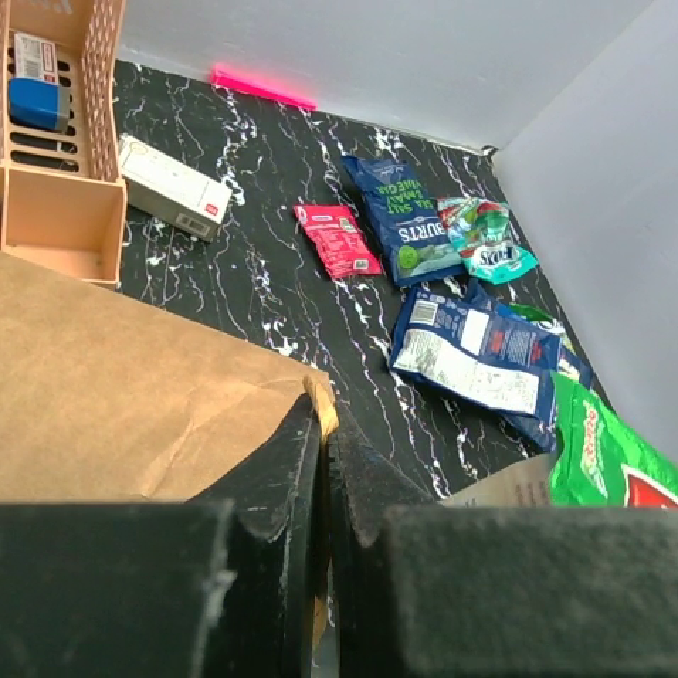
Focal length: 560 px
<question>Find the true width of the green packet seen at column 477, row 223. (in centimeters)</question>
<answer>Approximately 8.4 cm.</answer>
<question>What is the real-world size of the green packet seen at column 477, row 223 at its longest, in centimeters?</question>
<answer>Approximately 13.6 cm.</answer>
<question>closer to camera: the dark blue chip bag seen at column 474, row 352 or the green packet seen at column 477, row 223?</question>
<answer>I'd say the dark blue chip bag.</answer>
